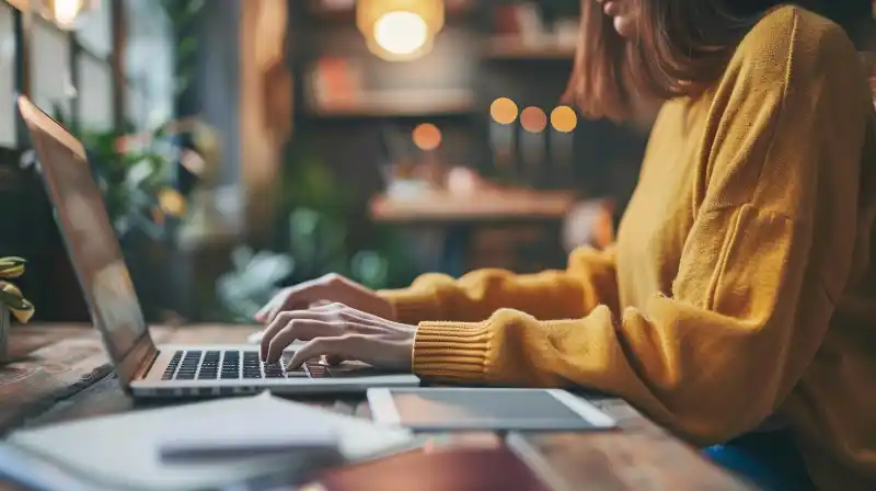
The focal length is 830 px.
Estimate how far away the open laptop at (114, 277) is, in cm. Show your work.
Endpoints: (17, 97), (419, 383)
Physical size ~ 45.6 cm
Apparent size = sqrt((419 - 17)**2 + (383 - 97)**2) = 493 px
Distance from the camera = focal length * physical size / apparent size = 830 * 45.6 / 493 = 76.8 cm
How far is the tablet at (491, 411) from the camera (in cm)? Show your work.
Endpoints: (370, 411), (605, 413)
Physical size ~ 18.2 cm
Apparent size = sqrt((605 - 370)**2 + (413 - 411)**2) = 235 px
Distance from the camera = focal length * physical size / apparent size = 830 * 18.2 / 235 = 64.3 cm
